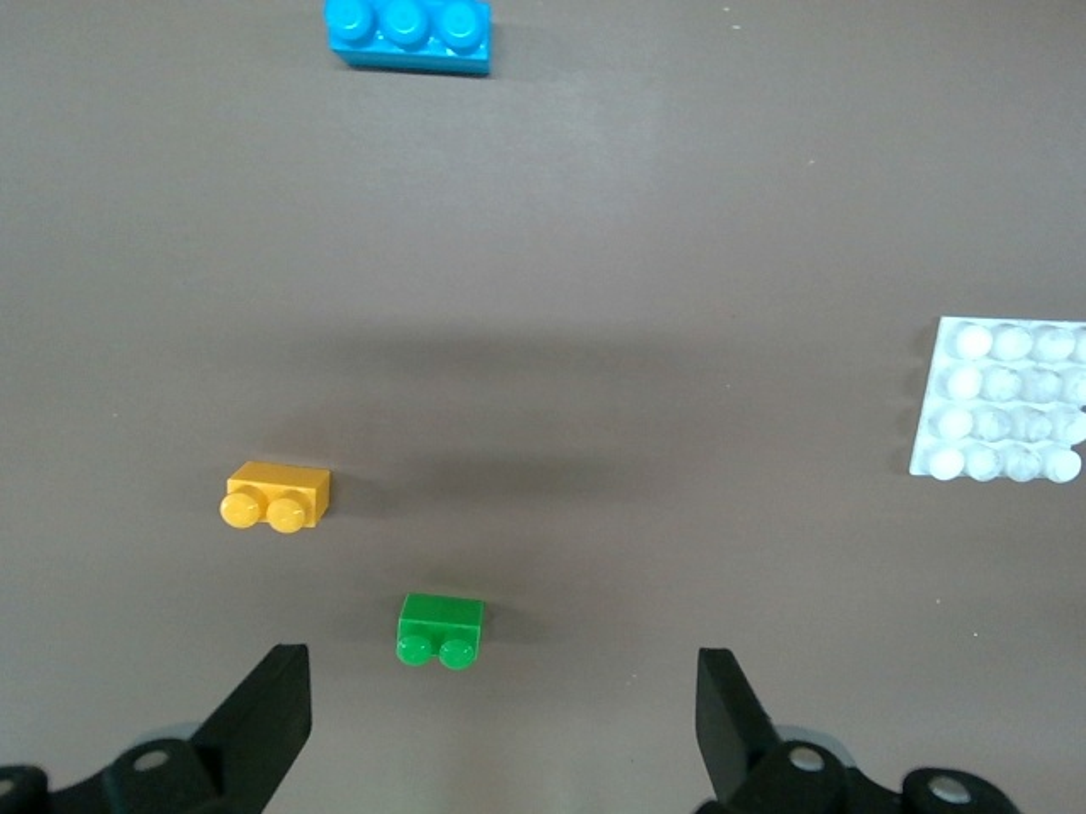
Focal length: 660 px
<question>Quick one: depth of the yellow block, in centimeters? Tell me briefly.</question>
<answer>The yellow block is at a depth of 46.6 cm.</answer>
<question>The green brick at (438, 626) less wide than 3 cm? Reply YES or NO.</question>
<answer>NO.</answer>
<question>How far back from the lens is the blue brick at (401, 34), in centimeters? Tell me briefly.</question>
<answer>The camera sees the blue brick at (401, 34) at a depth of 37.5 cm.</answer>
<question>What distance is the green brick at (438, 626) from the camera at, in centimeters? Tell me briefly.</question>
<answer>Relative to the camera, the green brick at (438, 626) sits at a depth of 50.4 cm.</answer>
